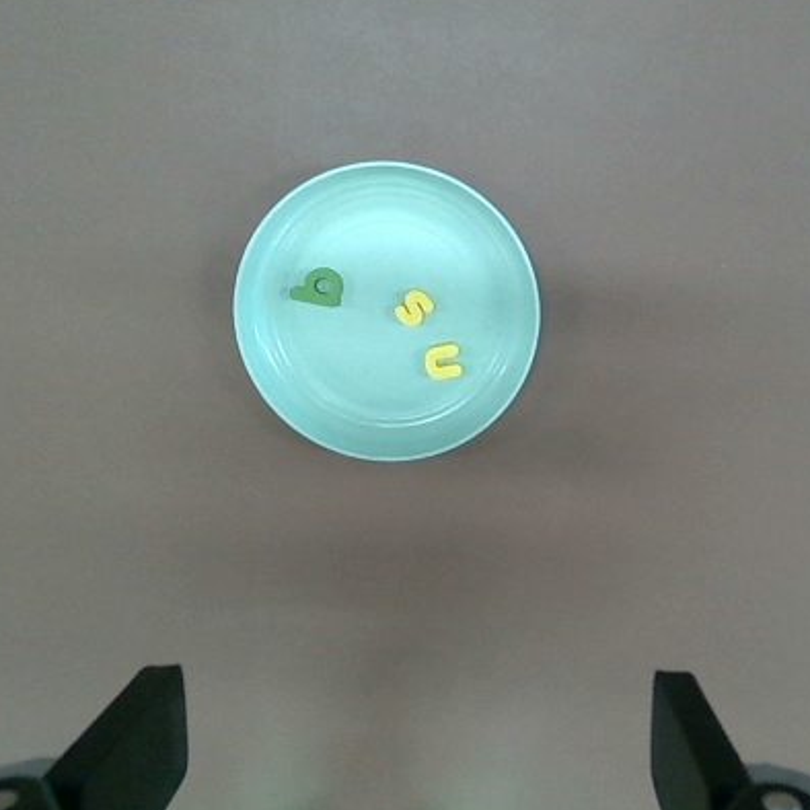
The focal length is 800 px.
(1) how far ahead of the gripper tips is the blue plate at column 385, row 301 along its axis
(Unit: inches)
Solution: Roughly 15.2 in.
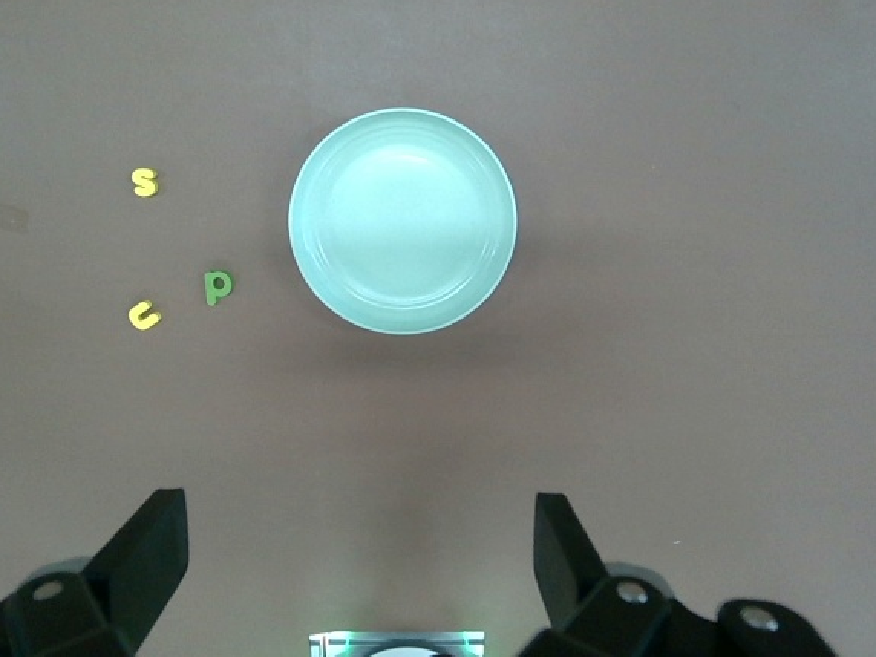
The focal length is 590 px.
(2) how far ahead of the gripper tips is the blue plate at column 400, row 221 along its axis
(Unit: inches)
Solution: Roughly 15.2 in.
